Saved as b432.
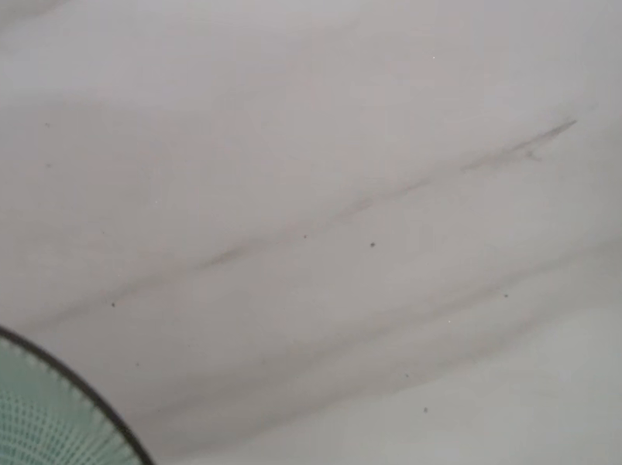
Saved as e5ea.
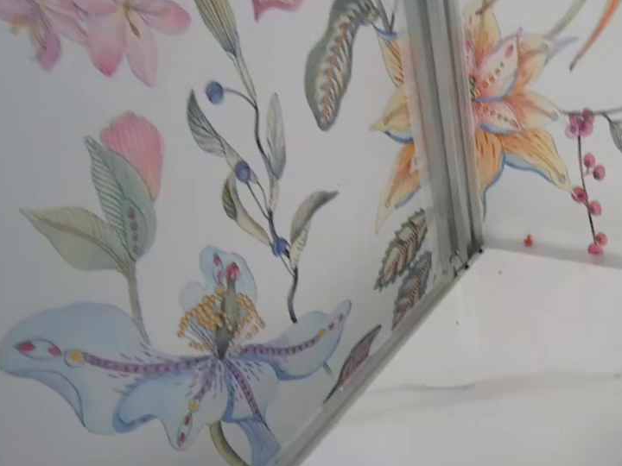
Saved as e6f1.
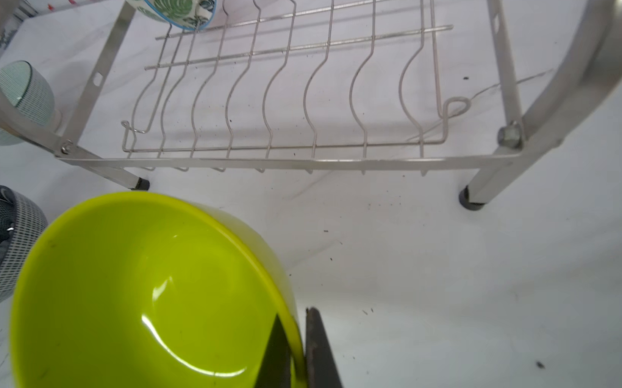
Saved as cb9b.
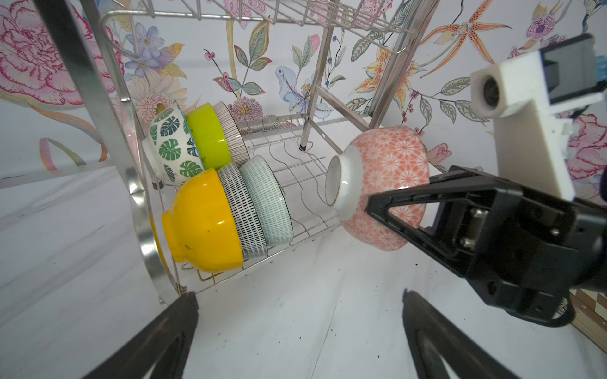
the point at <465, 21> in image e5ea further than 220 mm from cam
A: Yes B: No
A
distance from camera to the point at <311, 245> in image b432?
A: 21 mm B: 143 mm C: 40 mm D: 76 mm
B
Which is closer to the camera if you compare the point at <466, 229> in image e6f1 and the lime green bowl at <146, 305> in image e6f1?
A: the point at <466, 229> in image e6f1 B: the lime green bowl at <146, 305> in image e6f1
B
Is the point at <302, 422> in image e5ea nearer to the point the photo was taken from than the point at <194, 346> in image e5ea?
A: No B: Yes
A
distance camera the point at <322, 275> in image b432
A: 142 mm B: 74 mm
A
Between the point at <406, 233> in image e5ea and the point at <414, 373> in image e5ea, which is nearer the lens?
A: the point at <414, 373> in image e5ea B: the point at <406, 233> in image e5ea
A
